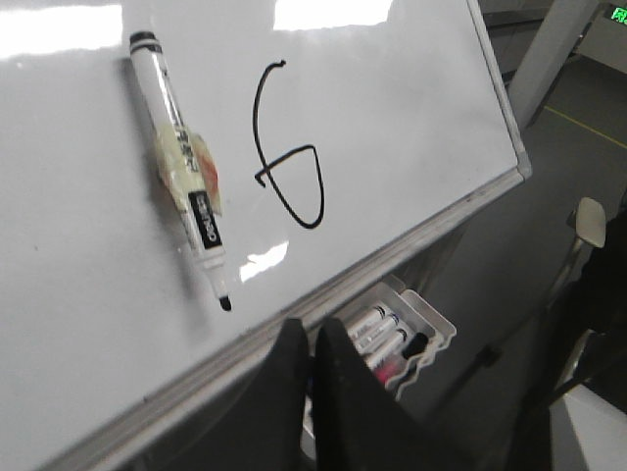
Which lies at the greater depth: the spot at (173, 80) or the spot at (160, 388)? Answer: spot at (173, 80)
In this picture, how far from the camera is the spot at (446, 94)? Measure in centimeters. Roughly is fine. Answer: 47
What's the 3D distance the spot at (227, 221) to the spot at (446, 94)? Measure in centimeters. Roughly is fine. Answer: 29
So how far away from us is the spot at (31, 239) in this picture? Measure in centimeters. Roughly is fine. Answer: 21
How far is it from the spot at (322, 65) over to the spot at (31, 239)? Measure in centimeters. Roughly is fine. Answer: 23
